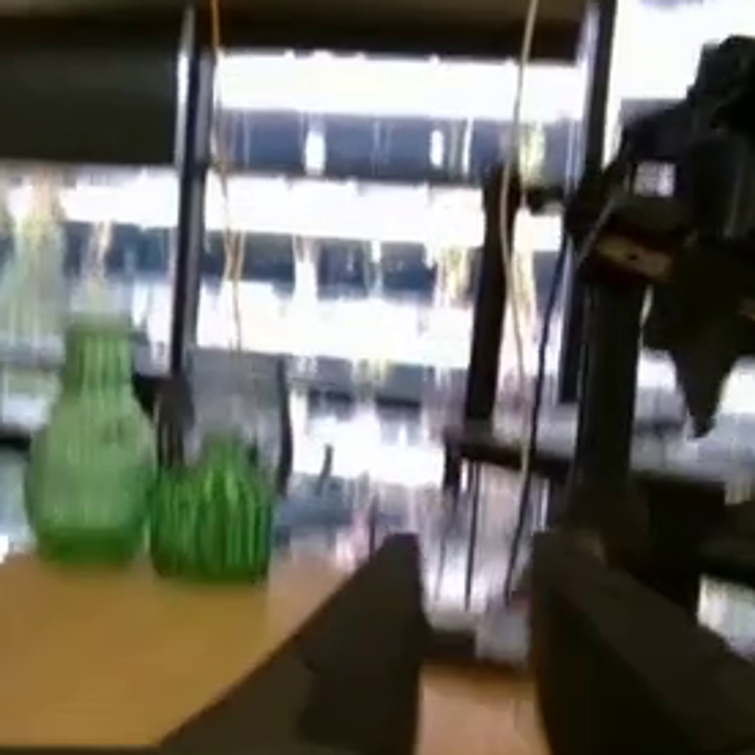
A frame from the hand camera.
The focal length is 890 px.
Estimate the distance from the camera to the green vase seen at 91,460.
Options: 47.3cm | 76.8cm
47.3cm
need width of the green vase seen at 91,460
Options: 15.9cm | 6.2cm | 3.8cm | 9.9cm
6.2cm
